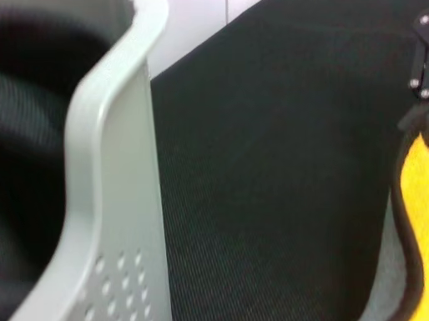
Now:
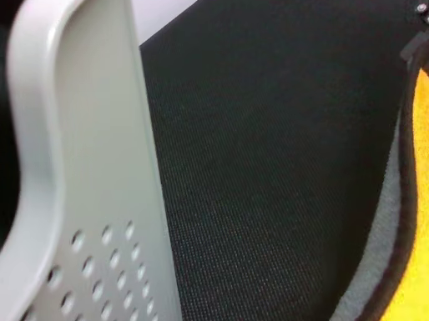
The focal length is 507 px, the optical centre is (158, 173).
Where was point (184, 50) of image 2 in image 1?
[180, 96]
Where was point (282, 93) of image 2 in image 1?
[268, 140]
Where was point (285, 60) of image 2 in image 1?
[272, 109]
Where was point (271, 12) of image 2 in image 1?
[260, 64]
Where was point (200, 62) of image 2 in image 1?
[194, 108]
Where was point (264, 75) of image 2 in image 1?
[253, 122]
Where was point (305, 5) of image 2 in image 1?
[290, 60]
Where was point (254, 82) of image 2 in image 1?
[243, 129]
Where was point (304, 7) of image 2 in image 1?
[289, 62]
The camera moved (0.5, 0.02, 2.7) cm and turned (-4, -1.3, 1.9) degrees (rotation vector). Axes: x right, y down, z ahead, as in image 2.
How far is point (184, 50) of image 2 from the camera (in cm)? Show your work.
Match in image 1: (180, 96)
Lens distortion: small
Corrected for the turn = (180, 96) rotated by (4, 1.3, -1.9) degrees = (189, 58)
Shift in y = 58 - 50 = 8 px, too small to triangulate
Depth by eye ≈ 40.2 cm
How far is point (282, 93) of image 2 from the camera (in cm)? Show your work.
Match in image 1: (268, 140)
Lens distortion: small
Corrected for the turn = (268, 140) rotated by (4, 1.3, -1.9) degrees = (279, 100)
Shift in y = 100 - 93 = 7 px, too small to triangulate
Depth by eye ≈ 34.7 cm
